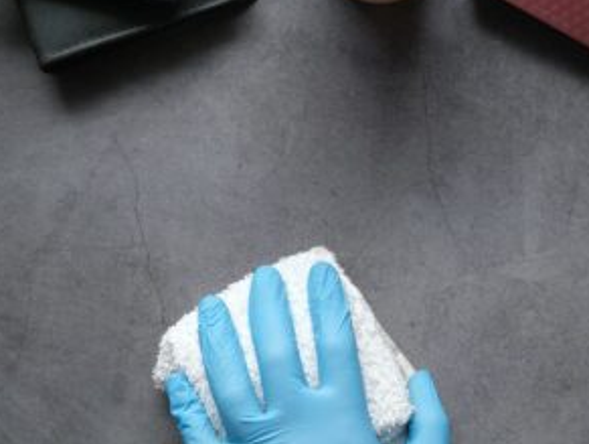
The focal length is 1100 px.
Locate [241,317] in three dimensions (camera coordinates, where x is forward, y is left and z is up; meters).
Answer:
(0.81, 0.04, -0.07)

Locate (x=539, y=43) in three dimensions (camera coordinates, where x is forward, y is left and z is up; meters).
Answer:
(0.84, -0.19, 0.14)

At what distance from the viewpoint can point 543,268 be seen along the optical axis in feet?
2.70

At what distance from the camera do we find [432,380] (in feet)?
2.69

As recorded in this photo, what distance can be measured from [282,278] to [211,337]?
2.6 inches

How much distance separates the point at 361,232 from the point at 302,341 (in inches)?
3.9

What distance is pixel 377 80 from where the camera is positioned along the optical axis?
850 millimetres

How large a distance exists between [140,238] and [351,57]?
21 cm

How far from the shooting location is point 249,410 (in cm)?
79

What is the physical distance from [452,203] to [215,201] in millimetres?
182

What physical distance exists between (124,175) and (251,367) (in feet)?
0.60

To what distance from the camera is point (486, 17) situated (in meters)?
0.84

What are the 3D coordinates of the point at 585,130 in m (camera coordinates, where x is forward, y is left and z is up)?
(0.83, -0.22, 0.07)

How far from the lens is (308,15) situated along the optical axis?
0.86 m

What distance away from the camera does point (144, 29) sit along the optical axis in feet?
2.73

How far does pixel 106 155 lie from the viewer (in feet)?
2.84

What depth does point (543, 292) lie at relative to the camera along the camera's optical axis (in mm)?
820

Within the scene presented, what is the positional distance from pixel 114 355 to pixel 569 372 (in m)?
0.35
